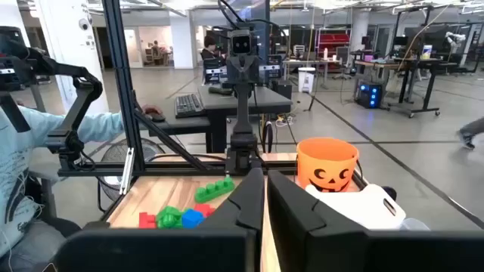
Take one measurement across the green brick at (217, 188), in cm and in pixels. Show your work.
Actual size: about 12.5 cm
Opposite edges: (194, 197), (233, 182)
Size in pixels = sqrt((233 - 194)^2 + (197 - 182)^2) = 42 px
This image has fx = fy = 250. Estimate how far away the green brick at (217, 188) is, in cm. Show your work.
Distance = focal length * actual size / size in pixels = 250 * 12.5 / 42 = 74.4 cm
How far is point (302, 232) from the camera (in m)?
0.06
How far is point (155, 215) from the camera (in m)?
0.61
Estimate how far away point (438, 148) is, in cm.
311.2
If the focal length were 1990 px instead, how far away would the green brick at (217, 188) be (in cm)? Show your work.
Distance = focal length * actual size / size in pixels = 1990 * 12.5 / 42 = 592.3 cm
